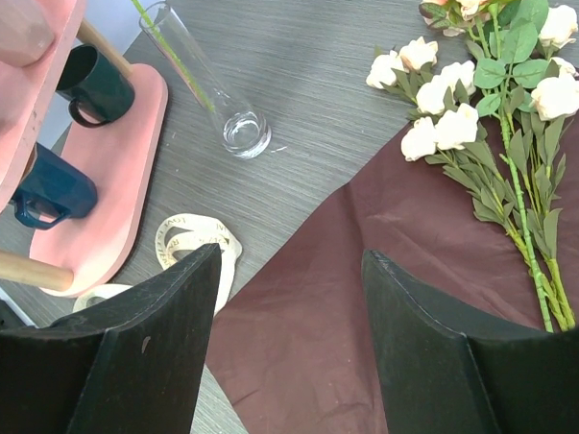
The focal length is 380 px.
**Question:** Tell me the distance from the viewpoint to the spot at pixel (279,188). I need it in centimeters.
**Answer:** From the viewpoint of this photo, the spot at pixel (279,188) is 48 cm away.

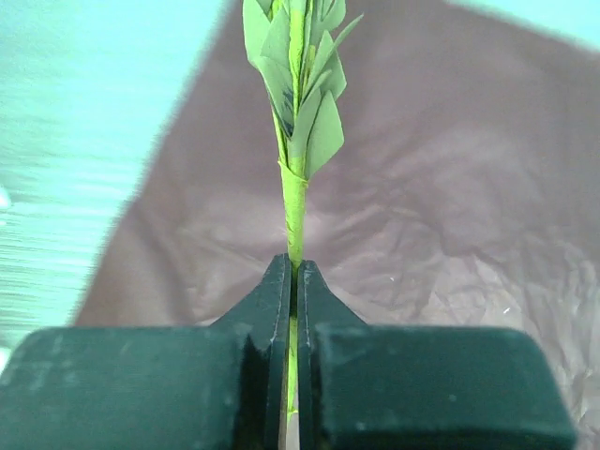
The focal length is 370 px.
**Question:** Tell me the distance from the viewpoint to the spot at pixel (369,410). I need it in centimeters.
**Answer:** From the viewpoint of this photo, the spot at pixel (369,410) is 3 cm away.

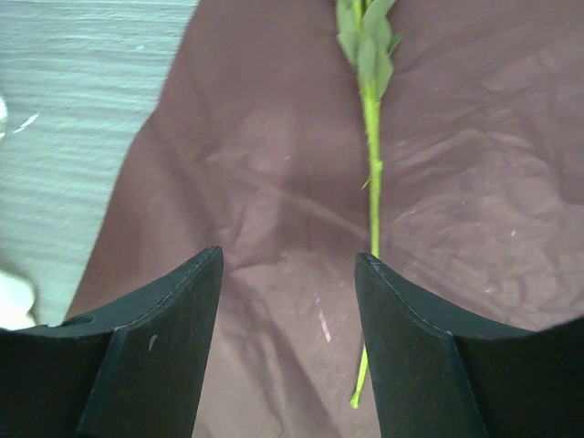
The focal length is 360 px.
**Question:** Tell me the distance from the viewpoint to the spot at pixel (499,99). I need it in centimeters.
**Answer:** From the viewpoint of this photo, the spot at pixel (499,99) is 21 cm away.

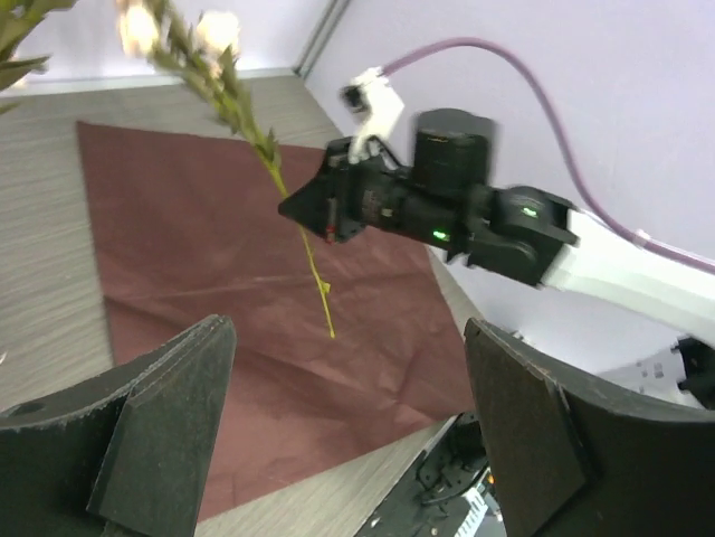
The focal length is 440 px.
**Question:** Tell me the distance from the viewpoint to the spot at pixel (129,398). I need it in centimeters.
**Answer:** From the viewpoint of this photo, the spot at pixel (129,398) is 8 cm away.

